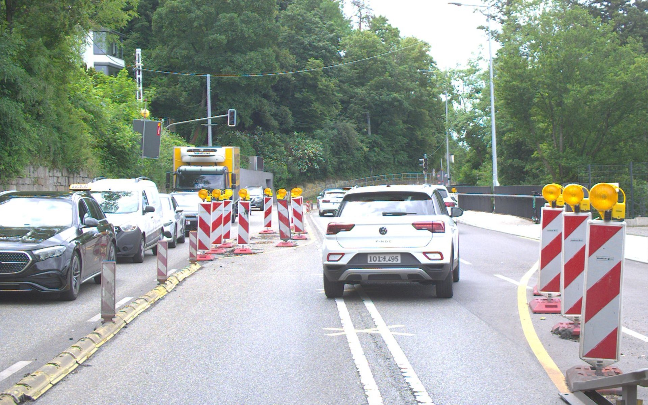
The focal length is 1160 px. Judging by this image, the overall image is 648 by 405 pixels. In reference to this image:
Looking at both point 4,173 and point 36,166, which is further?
point 36,166

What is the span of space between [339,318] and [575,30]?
3300 centimetres

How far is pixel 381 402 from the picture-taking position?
8424 mm

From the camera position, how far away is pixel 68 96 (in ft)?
121

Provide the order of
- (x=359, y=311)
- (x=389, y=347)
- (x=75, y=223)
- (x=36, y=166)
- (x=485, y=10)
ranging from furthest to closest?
(x=485, y=10) → (x=36, y=166) → (x=75, y=223) → (x=359, y=311) → (x=389, y=347)

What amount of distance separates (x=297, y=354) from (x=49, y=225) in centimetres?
886

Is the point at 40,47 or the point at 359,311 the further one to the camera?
the point at 40,47

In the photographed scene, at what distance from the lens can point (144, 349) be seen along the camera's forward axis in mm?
11104

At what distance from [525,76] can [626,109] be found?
4.23m

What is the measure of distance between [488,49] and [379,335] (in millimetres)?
54822

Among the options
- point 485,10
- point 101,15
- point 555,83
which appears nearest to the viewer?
point 101,15

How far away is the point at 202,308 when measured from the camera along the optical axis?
14.9m

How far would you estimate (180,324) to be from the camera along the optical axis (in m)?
13.1

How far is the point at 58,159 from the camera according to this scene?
3400cm

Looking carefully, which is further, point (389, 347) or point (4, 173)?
point (4, 173)

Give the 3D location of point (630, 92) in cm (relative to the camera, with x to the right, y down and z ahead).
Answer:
(1122, -380, 4201)

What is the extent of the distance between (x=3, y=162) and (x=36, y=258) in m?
13.0

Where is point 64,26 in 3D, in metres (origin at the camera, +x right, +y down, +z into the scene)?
(-6.90, -4.59, 31.02)

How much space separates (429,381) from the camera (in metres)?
9.25

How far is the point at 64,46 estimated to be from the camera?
33583 mm

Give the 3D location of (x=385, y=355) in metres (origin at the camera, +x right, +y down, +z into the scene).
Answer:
(0.60, 1.45, 10.76)

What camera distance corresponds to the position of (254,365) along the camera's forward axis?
10126mm

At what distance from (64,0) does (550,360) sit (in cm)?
2490
